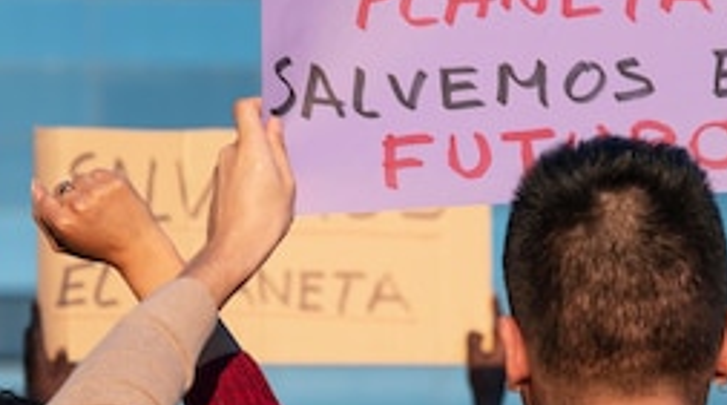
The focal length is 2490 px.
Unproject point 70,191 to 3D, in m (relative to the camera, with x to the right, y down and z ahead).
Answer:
(-0.34, -0.01, 2.88)

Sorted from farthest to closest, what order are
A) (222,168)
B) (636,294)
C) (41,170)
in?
(41,170) > (222,168) > (636,294)

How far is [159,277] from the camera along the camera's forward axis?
2893 mm

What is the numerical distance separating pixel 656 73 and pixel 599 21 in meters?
0.12

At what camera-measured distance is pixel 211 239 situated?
270cm

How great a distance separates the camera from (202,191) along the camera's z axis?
6426 millimetres

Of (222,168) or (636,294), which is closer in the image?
(636,294)

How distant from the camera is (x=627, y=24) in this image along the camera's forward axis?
356 cm

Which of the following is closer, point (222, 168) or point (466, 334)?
point (222, 168)

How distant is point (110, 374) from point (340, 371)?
21408 mm

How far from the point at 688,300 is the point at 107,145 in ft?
13.7

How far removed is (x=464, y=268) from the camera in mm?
6587

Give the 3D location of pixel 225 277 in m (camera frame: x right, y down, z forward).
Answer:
(-0.15, 0.08, 2.63)

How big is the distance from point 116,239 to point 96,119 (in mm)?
21686

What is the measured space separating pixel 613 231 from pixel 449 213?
419cm

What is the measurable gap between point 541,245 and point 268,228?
44cm

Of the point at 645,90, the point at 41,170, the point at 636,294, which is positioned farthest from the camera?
the point at 41,170

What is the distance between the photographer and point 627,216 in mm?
2387

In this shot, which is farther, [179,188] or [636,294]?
[179,188]

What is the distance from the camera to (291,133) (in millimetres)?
3399

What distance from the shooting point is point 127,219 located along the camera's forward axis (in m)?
2.87

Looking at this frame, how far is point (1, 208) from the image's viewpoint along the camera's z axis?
2359 cm

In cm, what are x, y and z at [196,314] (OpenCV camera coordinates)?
(-17, 11, 252)
